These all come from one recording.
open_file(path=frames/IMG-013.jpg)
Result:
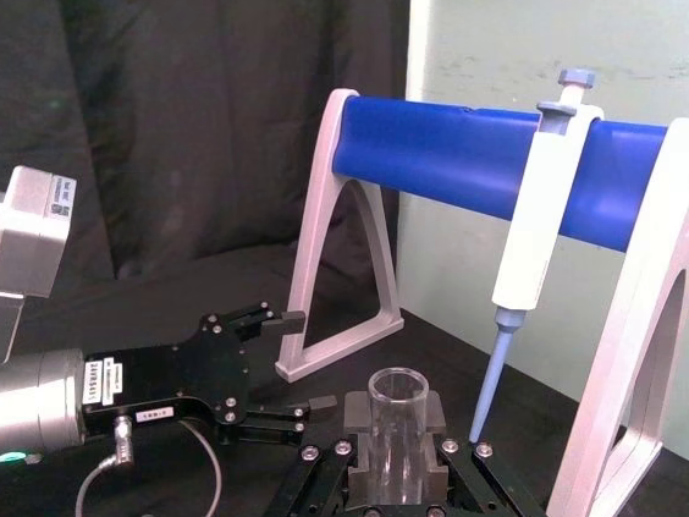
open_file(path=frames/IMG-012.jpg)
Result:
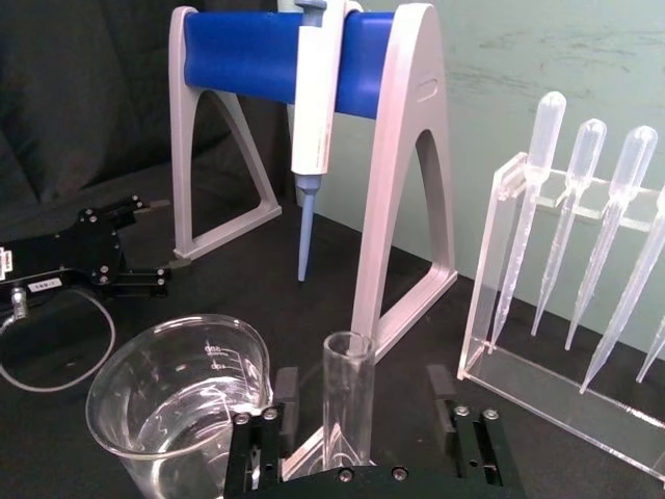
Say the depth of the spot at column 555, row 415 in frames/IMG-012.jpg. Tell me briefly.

About 313 mm.

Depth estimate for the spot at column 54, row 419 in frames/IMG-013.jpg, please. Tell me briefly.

It's roughly 270 mm from the lens.

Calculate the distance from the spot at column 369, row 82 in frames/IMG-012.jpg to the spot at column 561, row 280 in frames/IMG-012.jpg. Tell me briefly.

They're about 624 mm apart.

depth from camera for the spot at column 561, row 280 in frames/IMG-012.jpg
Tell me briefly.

The depth is 745 mm.

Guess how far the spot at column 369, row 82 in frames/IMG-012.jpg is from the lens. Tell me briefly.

About 293 mm.

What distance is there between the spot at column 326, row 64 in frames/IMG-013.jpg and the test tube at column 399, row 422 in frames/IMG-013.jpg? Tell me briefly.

Roughly 743 mm in a straight line.

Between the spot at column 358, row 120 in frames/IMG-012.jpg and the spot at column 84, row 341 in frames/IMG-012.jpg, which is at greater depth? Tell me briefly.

The spot at column 358, row 120 in frames/IMG-012.jpg.

